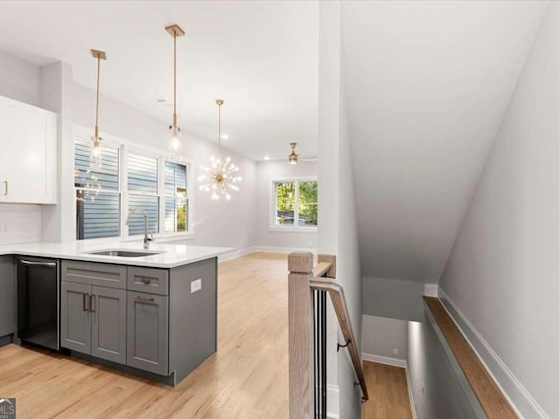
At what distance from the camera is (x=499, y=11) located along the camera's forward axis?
5.90 feet

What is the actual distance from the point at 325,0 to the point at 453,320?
3.31m

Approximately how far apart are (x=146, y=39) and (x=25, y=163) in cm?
189

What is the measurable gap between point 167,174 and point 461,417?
5580mm

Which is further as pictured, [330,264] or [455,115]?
[455,115]

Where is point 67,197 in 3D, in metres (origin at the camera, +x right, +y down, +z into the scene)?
(-2.62, -0.15, 3.58)

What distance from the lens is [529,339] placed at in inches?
70.6

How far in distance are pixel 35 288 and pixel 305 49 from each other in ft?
11.7

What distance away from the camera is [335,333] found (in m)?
2.01

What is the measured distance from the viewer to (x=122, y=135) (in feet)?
15.5

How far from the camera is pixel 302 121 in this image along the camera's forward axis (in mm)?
5479

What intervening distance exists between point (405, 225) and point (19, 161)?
169 inches

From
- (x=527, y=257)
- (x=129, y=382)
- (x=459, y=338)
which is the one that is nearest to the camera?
(x=527, y=257)

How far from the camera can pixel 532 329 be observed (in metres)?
1.75

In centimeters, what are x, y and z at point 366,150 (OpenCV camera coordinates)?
(78, -53, 274)

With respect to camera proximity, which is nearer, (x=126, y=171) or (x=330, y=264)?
(x=330, y=264)

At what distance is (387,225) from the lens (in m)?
3.53

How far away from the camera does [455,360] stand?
8.74 ft

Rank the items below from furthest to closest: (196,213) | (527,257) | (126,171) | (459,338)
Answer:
(196,213)
(126,171)
(459,338)
(527,257)

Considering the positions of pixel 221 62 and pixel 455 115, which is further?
pixel 221 62

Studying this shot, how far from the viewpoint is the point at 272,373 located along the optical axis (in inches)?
98.6

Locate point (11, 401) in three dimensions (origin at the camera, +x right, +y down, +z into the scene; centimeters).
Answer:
(-184, 132, 198)

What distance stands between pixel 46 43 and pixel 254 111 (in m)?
2.80
